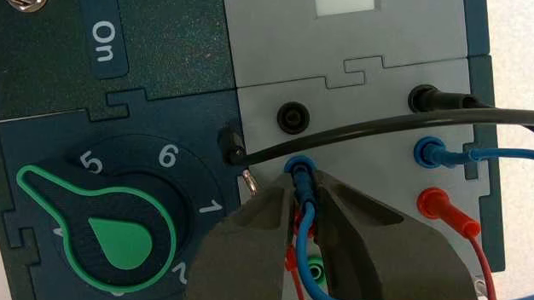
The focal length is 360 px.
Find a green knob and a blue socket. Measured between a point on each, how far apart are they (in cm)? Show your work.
Green knob: pixel (105, 237), depth ≈ 13.2 cm
Blue socket: pixel (432, 152), depth ≈ 14.9 cm
Gap in the image plane ≈ 13.0 cm
Depth gap = 14.9 - 13.2 = 1.7 cm
Distance = √(gap in the image plane² + depth gap²) = √(13.0² + 1.7²) = 13.1 cm
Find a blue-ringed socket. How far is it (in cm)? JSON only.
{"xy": [299, 165], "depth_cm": 15.2}
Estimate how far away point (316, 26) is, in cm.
14.9
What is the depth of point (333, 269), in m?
0.11
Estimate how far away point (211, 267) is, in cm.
7.1
